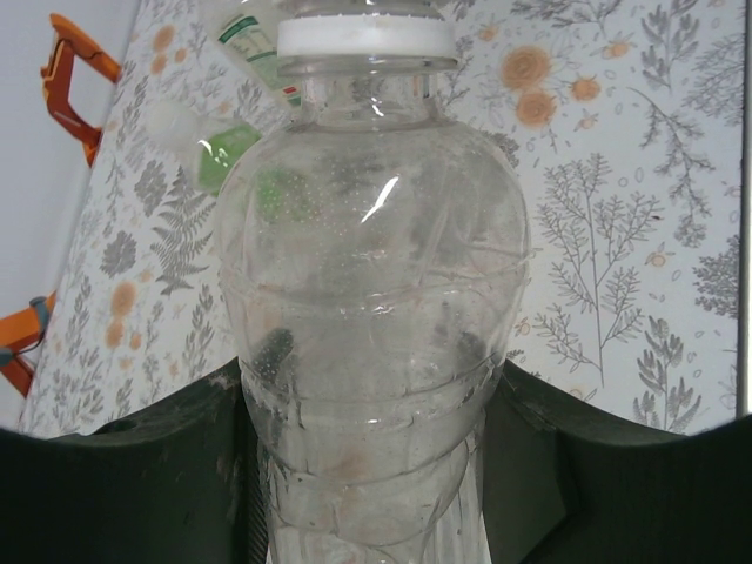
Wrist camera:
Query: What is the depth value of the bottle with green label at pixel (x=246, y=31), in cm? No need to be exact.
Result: Maybe 38 cm.
